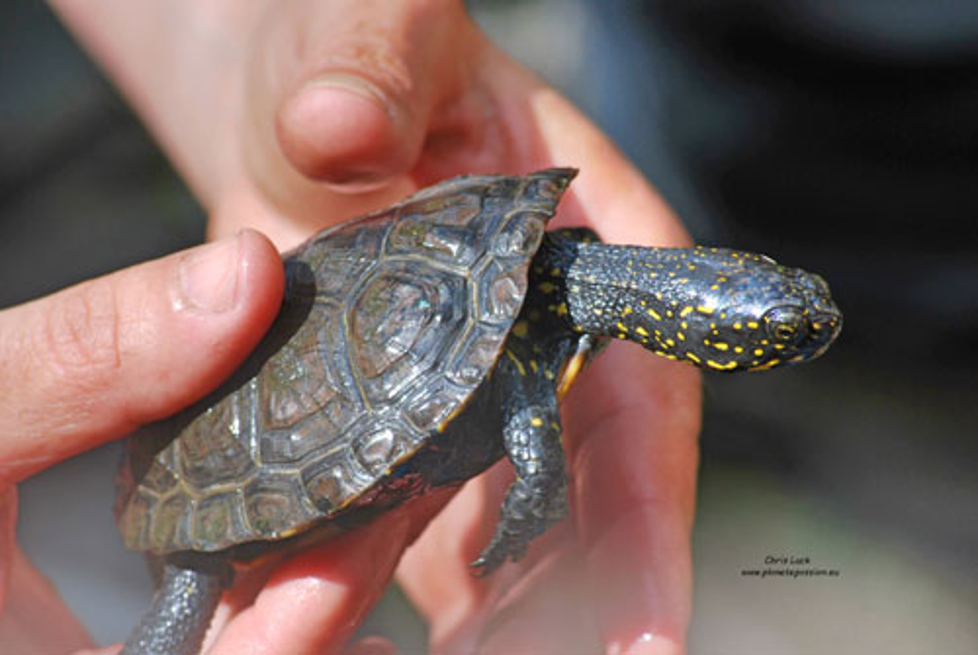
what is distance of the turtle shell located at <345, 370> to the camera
It's 14.8cm away.
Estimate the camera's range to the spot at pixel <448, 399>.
That's 14.2cm.
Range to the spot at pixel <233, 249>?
15.0cm from the camera.
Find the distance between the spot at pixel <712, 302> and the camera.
The depth is 14.5cm.
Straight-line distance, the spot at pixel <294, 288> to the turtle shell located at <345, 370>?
Around 1.8cm.
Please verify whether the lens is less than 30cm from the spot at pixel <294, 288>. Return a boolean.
true
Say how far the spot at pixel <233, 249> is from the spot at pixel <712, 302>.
About 6.8cm apart.
